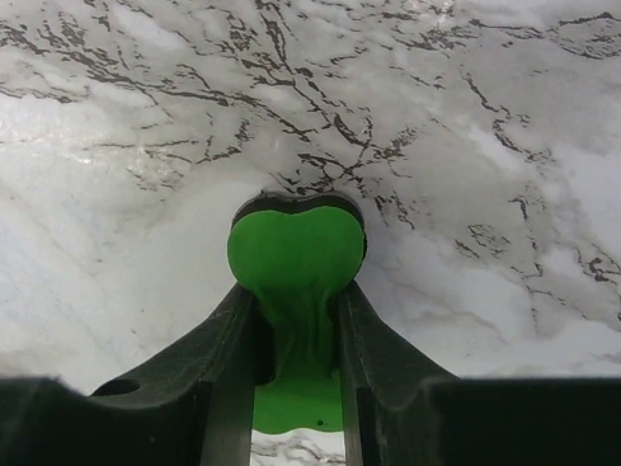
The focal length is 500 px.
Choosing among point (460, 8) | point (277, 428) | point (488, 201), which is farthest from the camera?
point (488, 201)

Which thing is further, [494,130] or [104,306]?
[104,306]

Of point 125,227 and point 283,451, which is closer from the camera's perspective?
point 283,451

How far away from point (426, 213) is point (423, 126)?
2.5 cm

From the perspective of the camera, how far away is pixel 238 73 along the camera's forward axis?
0.126m

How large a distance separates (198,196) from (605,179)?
0.373 feet

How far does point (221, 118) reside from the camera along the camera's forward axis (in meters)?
0.131

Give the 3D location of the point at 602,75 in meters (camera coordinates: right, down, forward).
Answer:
(0.075, -0.040, 0.125)

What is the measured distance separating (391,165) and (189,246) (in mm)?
63

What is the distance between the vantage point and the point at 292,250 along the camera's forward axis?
123mm

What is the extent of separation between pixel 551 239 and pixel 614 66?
0.049 meters

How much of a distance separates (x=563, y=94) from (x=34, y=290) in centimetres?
16.2

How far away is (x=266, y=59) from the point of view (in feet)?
0.409

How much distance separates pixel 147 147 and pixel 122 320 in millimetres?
58

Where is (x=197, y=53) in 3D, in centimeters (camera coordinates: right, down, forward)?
(-2.8, -4.5, 12.4)

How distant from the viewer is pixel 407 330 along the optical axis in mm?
158

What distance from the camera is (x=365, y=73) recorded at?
12.6 cm

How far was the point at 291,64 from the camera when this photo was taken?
12.5cm

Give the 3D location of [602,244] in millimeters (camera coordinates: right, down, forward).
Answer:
(86, 3, 145)

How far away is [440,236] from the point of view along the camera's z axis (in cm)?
14.4

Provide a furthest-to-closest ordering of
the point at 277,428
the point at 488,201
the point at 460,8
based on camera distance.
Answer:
the point at 488,201 → the point at 460,8 → the point at 277,428

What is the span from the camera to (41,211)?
5.63 inches

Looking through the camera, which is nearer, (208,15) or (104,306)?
(208,15)
